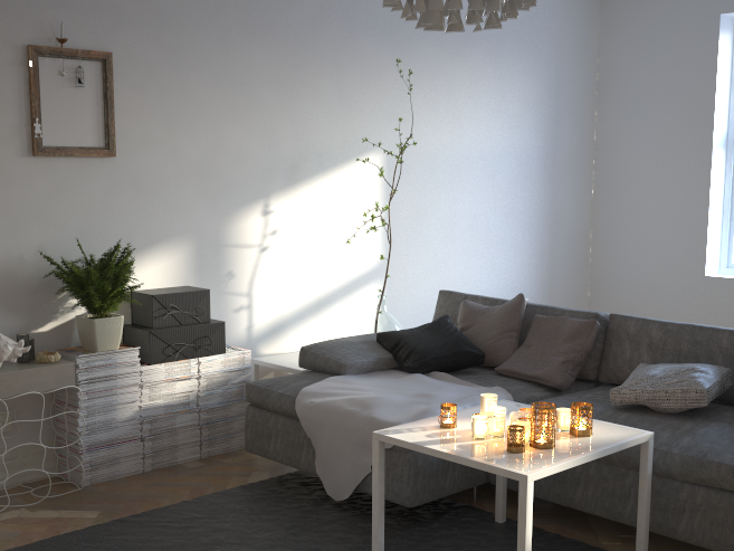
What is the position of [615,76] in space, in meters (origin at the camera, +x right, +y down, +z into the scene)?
(1.77, -1.41, 7.10)

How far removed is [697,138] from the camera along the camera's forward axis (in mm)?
6662

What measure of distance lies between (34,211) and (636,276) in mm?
4329

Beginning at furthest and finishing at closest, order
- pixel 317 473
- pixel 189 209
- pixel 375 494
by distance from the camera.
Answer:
1. pixel 189 209
2. pixel 317 473
3. pixel 375 494

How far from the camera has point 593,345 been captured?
464cm

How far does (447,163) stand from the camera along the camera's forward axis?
20.3 ft

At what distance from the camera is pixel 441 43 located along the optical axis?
19.9 ft

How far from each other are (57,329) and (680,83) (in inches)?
175

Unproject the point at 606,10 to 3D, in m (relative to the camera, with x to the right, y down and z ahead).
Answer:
(1.70, -1.88, 7.12)

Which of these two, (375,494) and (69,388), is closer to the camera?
(375,494)

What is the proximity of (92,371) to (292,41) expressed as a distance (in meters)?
2.07

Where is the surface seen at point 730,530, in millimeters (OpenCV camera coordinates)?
(1243, 871, 3328)

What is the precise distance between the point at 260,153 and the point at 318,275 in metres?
0.77

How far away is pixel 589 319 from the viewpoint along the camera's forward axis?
4645 mm

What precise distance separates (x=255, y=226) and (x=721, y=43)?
3.43 m

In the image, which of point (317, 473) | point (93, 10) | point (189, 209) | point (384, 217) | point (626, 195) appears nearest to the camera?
point (317, 473)

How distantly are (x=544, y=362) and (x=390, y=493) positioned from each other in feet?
3.64

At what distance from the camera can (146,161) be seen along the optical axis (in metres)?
4.76

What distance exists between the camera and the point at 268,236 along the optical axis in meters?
5.29

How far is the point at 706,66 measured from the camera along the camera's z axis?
21.6ft

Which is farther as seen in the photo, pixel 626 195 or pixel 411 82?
pixel 626 195

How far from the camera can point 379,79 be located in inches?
226

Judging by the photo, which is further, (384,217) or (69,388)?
(384,217)
